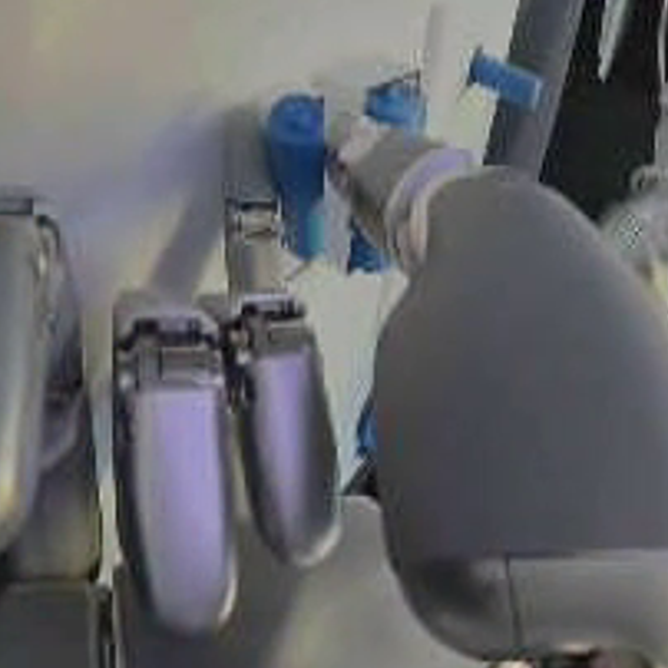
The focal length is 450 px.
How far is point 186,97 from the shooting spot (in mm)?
111

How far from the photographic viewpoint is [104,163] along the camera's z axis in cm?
10.0

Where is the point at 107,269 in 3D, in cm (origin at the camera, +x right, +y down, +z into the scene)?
(-6.3, -1.3, 11.4)

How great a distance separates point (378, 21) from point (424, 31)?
0.043m

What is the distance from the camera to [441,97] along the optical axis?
22.5cm

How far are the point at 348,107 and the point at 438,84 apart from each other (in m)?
0.073

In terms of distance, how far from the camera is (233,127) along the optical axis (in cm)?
12.9

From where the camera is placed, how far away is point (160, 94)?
4.09 inches

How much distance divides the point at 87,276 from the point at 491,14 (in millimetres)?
268

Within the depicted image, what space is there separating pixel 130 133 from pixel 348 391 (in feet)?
0.752

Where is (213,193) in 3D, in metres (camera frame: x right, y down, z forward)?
(-0.038, -0.035, 0.135)

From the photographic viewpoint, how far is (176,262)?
135 mm

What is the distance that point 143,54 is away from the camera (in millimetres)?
95

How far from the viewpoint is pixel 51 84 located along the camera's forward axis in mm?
80

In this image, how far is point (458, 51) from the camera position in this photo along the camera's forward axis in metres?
0.224

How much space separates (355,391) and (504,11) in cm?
24.4

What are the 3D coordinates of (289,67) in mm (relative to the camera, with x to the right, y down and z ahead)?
(-15, -70, 136)

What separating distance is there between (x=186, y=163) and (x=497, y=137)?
13.92 inches
